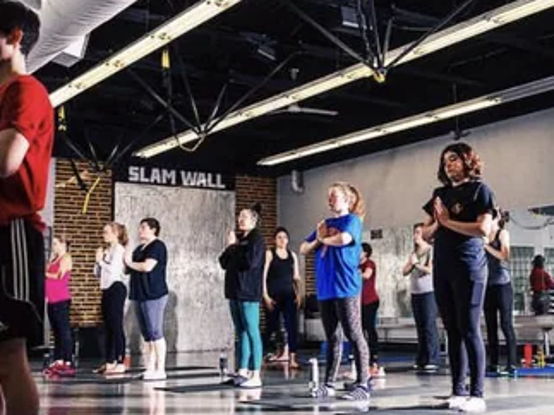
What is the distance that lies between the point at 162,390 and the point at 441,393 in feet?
7.38

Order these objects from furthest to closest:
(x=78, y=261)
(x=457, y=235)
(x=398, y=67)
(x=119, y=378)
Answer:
(x=78, y=261), (x=398, y=67), (x=119, y=378), (x=457, y=235)

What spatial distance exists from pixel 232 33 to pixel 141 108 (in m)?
3.95

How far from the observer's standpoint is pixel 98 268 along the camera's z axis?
9.66 m

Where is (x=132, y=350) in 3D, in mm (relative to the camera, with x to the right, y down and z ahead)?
(-2096, 2099, 13307)

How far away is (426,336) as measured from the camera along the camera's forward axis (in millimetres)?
8749

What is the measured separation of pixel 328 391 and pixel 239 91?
6999mm

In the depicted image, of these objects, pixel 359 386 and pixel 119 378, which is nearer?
pixel 359 386

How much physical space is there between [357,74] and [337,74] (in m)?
0.34

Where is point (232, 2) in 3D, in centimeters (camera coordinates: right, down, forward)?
(-38, -176, 754)

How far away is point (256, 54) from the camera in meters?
11.1

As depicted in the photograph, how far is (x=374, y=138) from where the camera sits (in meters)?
13.9

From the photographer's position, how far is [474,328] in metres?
4.99

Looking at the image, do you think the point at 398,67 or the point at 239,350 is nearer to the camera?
the point at 239,350

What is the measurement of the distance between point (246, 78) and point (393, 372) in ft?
15.0

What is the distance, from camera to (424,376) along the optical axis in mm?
8066

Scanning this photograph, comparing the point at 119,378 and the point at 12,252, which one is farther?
the point at 119,378

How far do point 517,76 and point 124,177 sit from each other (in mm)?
6940

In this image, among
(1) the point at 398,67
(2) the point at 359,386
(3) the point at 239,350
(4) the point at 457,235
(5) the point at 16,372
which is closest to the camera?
(5) the point at 16,372

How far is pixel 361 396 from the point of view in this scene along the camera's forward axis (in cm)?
589

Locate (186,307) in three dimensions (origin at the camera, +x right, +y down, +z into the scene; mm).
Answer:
(-1528, 1705, 15317)

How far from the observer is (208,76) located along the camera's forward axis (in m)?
11.7

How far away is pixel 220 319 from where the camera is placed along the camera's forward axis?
15706 mm
